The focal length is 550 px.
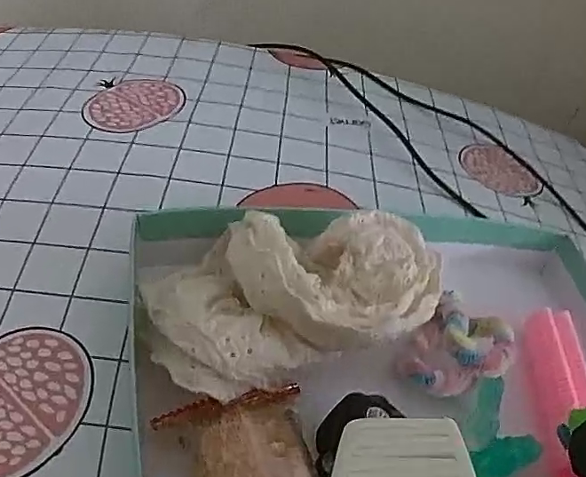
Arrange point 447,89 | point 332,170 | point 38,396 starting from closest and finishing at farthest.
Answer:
point 38,396
point 332,170
point 447,89

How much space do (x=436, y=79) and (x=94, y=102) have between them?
1.089 feet

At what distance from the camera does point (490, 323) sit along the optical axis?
0.720 feet

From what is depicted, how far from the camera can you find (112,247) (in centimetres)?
25.1

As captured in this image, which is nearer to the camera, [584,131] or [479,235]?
[479,235]

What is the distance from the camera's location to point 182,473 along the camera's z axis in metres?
0.165

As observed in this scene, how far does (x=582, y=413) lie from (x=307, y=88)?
308 millimetres

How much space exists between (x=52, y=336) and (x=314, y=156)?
18.7 centimetres

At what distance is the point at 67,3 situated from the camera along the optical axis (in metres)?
0.479

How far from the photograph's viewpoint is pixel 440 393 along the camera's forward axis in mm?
203

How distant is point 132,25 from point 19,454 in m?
0.439

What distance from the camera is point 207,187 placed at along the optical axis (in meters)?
0.294

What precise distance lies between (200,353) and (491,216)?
0.231 metres

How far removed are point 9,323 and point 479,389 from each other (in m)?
0.201

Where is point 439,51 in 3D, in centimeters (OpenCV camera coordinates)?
(13.3, -19.0, 50.4)

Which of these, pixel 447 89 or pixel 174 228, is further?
pixel 447 89

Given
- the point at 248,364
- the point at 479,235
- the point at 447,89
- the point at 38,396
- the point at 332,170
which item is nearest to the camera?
the point at 248,364

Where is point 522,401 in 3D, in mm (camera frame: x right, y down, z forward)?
(103, 72, 223)

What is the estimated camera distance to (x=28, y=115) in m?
0.319

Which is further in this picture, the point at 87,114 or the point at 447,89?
the point at 447,89

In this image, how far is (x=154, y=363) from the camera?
0.190m

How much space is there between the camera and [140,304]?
0.645 feet

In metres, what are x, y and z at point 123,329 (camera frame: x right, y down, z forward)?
(-0.071, 0.035, 0.219)
